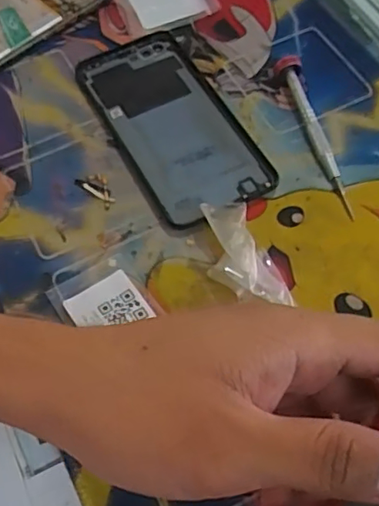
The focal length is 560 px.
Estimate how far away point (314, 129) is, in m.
0.34
